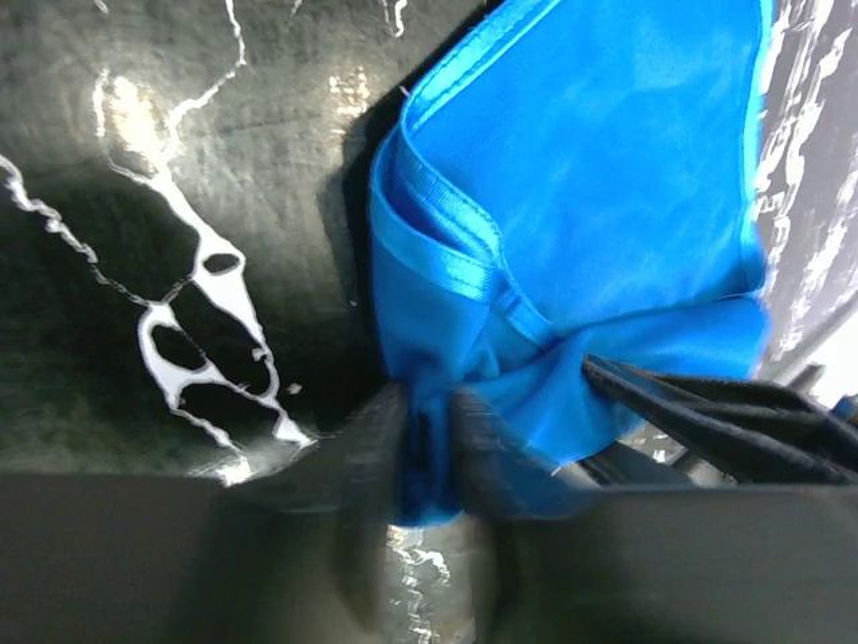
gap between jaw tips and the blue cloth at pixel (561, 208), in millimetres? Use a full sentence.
Distance from the claw tips to the blue cloth at pixel (561, 208) is estimated at 75 millimetres.
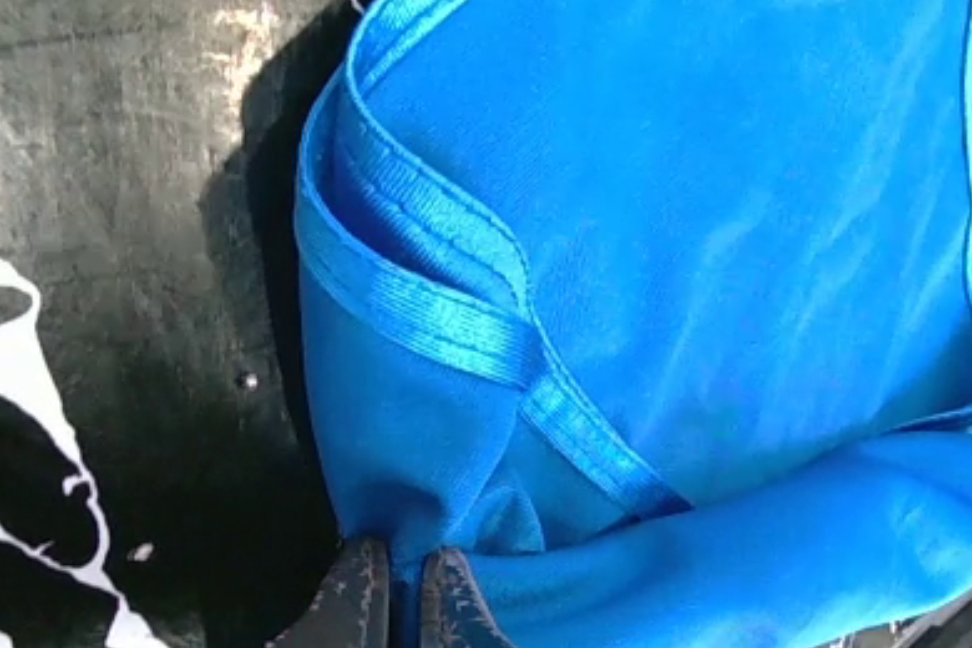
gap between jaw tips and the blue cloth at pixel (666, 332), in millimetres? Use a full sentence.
Distance from the claw tips to the blue cloth at pixel (666, 332) is estimated at 71 millimetres.
